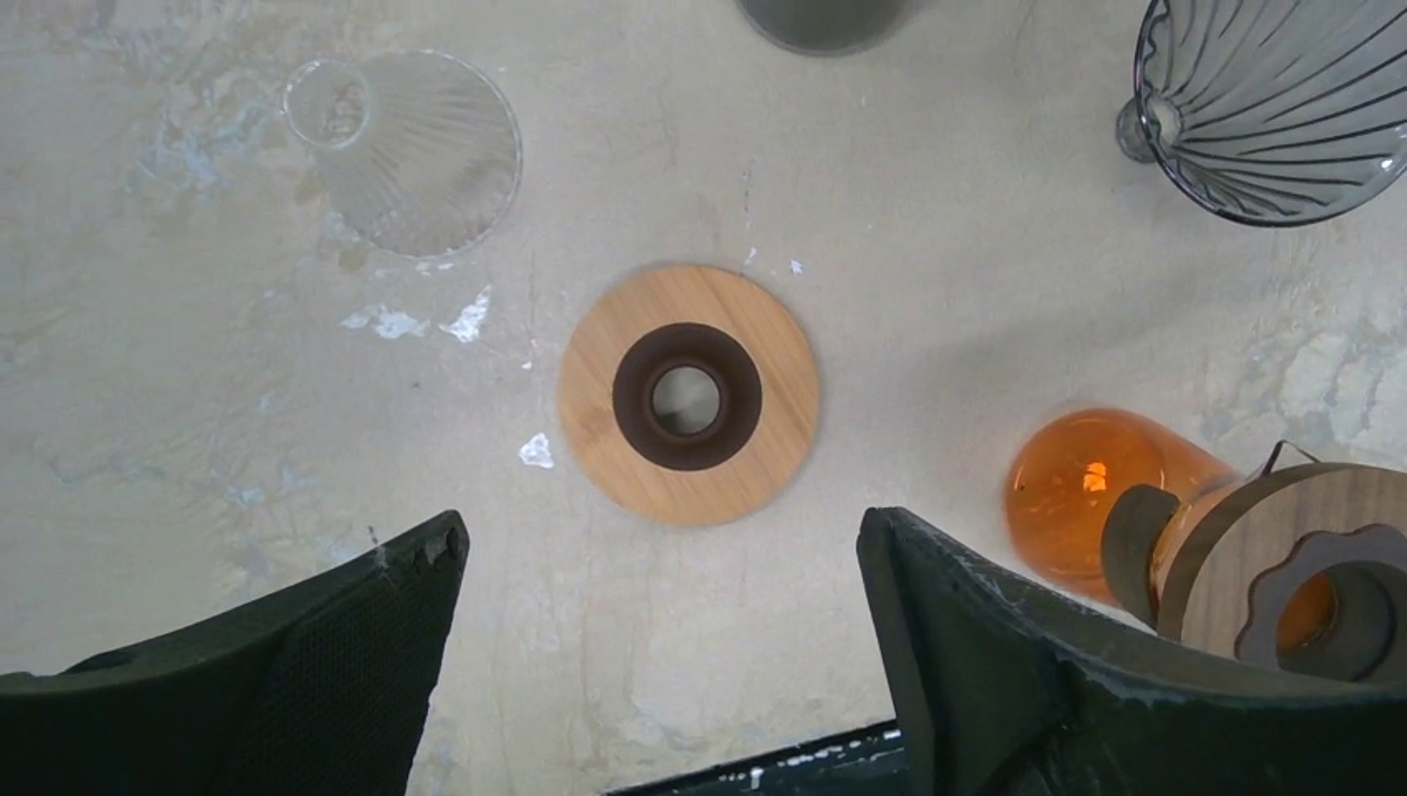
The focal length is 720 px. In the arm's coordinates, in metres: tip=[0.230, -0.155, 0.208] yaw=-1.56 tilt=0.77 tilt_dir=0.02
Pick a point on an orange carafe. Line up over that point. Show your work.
Orange carafe: pixel (1100, 451)
Going straight down, the gripper lands at: (700, 435)
Gap right in the image ~ 0.187 m
Gap up in the image ~ -0.008 m
Image right, in the arm's axes = (cos(yaw), sin(yaw)) = (cos(-1.56), sin(-1.56)) = (0.011, -1.000)
Image up, in the arm's axes = (-sin(yaw), cos(yaw)) = (1.000, 0.011)
Move = gap right * image right + gap up * image up = 0.187 * (0.011, -1.000) + (-0.008) * (1.000, 0.011) = (-0.006, -0.187) m
Target = tip + move = (0.230, -0.155) + (-0.006, -0.187) = (0.224, -0.342) m
Length of the move = sqrt((-0.006)**2 + (-0.187)**2) = 0.187 m
Lined up to begin with (within 0.02 m)? 0.187 >= 0.02, so no
